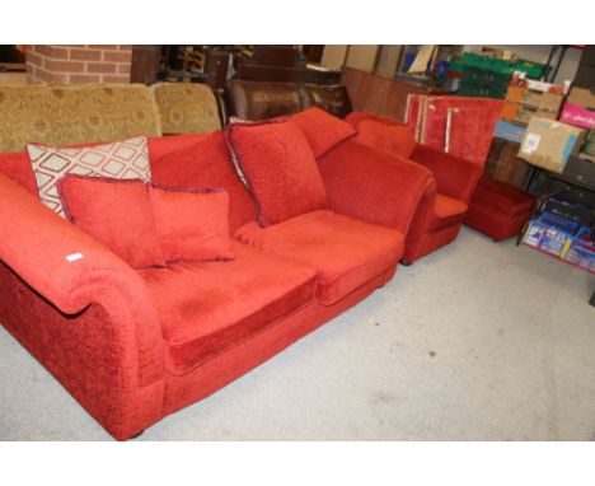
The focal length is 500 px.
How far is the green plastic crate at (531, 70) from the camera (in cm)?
421.3
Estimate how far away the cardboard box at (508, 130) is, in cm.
430.5
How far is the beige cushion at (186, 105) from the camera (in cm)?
236.9
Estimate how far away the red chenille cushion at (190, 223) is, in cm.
185.9
